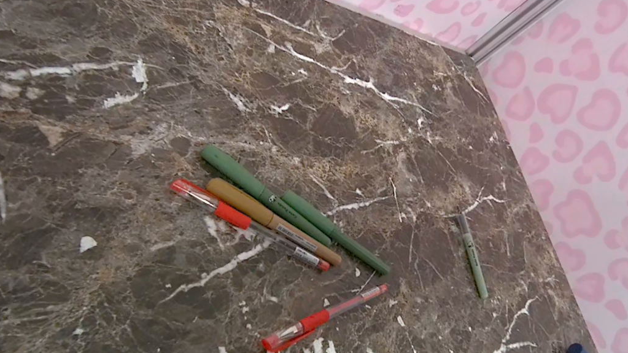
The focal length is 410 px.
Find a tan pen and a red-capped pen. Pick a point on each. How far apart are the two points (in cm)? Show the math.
Tan pen: pixel (218, 185), depth ~ 33.1 cm
Red-capped pen: pixel (288, 336), depth ~ 32.7 cm
Difference in the image plane ~ 12.5 cm
Depth difference = 33.1 - 32.7 = 0.4 cm
Distance = sqrt(difference in the image plane**2 + depth difference**2) = sqrt(12.5**2 + 0.4**2) = 12.5 cm
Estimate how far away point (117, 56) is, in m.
0.328
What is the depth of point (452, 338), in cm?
47.5
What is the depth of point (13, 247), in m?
0.239
